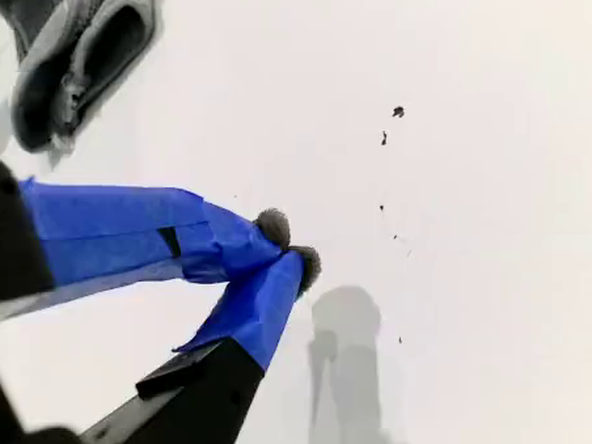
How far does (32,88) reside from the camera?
0.286m

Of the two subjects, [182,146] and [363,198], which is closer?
[363,198]

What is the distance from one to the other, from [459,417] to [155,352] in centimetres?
10.6

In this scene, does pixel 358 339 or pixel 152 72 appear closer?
pixel 358 339

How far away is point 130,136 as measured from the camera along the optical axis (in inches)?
9.92

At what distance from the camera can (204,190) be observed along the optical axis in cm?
20.8

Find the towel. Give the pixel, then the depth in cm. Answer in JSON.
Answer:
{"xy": [71, 15], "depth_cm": 27.3}

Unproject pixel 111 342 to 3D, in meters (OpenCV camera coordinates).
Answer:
(-0.063, 0.041, 0.213)

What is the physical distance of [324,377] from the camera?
153mm

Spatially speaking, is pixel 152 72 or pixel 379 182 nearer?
pixel 379 182

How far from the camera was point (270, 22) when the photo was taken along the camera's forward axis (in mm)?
213

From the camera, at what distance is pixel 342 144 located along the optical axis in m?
0.173

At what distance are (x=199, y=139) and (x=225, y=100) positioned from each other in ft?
0.057

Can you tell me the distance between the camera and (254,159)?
19.6 centimetres

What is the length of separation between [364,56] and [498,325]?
91 mm

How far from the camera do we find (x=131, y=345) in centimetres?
20.6

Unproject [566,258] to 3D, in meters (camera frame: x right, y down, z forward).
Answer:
(0.057, 0.008, 0.122)
